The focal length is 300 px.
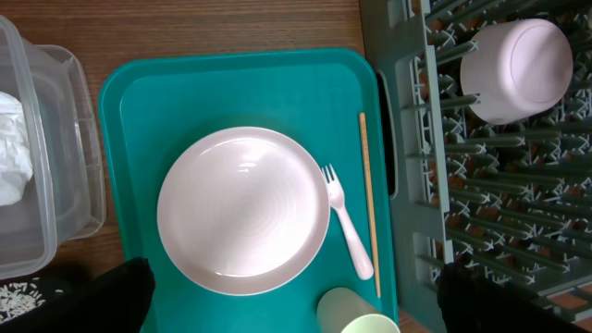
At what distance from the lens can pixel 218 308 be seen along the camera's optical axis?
34.8 cm

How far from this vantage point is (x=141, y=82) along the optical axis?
313 mm

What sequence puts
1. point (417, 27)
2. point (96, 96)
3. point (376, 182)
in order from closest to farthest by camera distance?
point (417, 27) → point (96, 96) → point (376, 182)

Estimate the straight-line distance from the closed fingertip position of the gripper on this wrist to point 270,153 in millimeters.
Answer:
253

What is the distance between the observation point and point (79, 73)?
297mm

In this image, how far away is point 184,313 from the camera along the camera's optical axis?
340 millimetres

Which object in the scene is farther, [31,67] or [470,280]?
[31,67]

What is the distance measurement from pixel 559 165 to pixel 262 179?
0.41 m

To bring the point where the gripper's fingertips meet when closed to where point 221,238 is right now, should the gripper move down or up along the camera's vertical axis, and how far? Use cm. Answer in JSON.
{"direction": "down", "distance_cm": 4.6}

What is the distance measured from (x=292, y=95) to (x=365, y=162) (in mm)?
121

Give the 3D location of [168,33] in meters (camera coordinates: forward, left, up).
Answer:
(0.318, 0.137, 0.142)

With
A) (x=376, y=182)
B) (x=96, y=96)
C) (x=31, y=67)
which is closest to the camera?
(x=31, y=67)

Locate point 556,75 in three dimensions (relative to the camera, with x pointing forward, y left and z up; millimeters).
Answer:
(319, -278, 99)

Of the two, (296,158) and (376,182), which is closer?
(296,158)

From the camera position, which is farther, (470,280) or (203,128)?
(203,128)

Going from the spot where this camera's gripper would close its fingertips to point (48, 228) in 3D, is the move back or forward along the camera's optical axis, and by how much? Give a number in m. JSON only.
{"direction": "forward", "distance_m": 0.117}

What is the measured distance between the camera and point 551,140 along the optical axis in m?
0.41

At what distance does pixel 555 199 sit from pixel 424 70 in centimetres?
32.3

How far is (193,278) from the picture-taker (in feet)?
1.05

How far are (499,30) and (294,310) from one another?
395 mm

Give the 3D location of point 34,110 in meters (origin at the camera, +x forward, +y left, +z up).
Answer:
(0.208, 0.184, 0.040)

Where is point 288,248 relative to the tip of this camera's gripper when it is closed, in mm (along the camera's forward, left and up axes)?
(260, 9, -62)

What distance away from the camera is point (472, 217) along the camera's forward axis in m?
0.40

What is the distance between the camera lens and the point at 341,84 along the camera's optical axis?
0.36 meters

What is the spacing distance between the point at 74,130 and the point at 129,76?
7.7 centimetres

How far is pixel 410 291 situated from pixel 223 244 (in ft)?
0.76

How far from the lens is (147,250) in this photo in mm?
326
